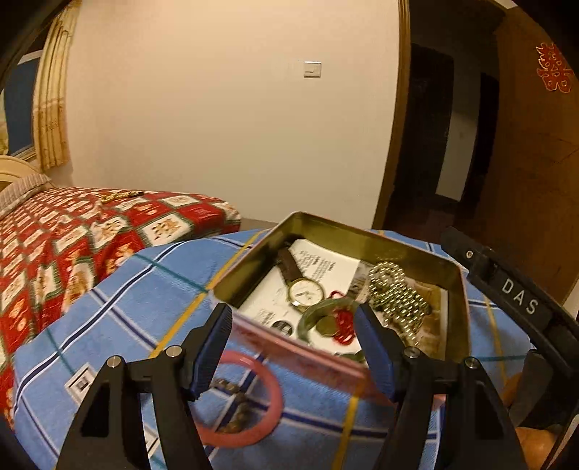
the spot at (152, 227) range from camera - 12.8 in.
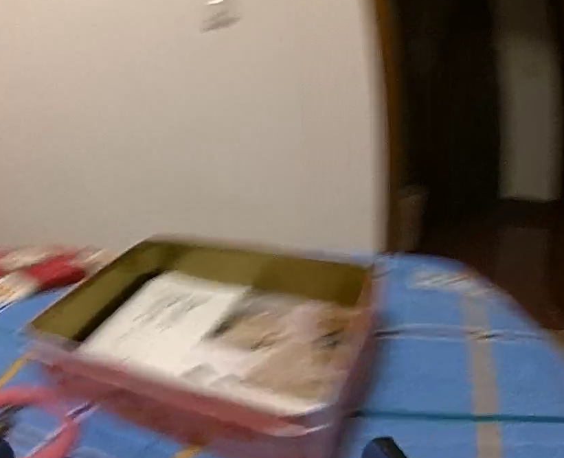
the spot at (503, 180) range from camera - 108.1 in.
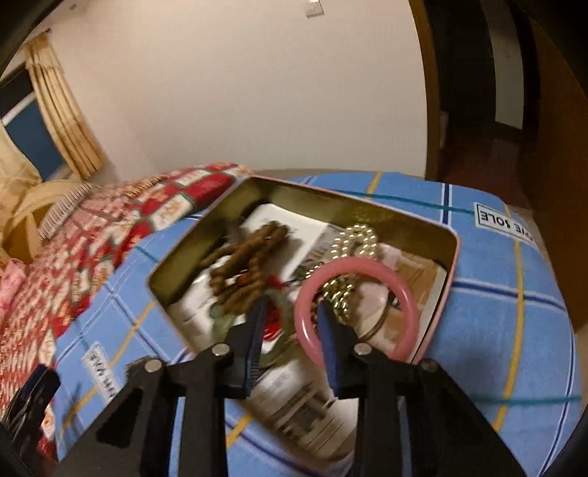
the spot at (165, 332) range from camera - 7.2 in.
